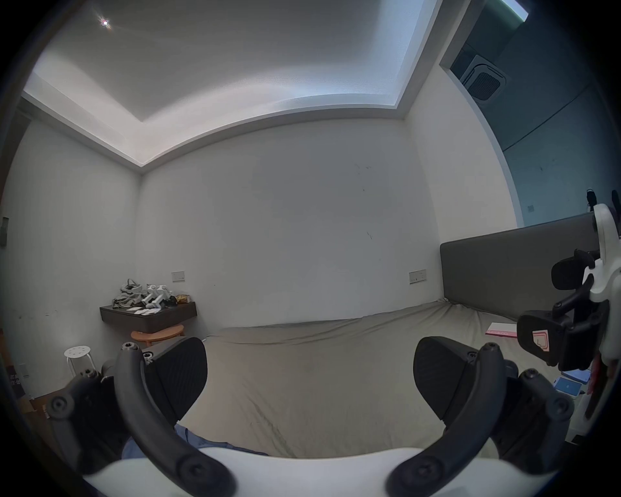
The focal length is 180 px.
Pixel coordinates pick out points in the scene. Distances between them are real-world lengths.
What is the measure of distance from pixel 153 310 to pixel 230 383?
947 mm

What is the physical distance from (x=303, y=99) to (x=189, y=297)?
2257mm

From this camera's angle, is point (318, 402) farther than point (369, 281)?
No

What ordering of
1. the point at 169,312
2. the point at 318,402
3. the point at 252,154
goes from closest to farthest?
the point at 318,402, the point at 169,312, the point at 252,154

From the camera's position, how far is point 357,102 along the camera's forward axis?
4.713 ft

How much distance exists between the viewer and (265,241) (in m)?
1.482

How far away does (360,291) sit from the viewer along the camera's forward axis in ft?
4.638

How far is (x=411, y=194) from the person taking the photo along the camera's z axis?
1.449 meters

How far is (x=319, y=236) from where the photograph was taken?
4.800 feet

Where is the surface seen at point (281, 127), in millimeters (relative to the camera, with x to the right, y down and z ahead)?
(-296, -1225, 1571)

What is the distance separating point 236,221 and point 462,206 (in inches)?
72.74

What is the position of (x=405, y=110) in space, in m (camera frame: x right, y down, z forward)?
(0.968, -1.416, 1.357)

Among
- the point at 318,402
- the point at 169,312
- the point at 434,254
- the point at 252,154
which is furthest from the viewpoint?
the point at 252,154

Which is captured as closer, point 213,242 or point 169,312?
point 169,312

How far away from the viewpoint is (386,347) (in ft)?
2.698

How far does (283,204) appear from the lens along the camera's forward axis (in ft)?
4.918

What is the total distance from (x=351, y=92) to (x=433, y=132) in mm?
957

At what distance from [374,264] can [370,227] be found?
0.305 metres

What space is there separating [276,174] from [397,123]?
140.9cm

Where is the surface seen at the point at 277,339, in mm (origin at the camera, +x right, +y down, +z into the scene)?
(-227, 612, 1143)

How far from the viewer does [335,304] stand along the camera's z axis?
4.642 feet

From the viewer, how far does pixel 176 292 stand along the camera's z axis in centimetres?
149.0
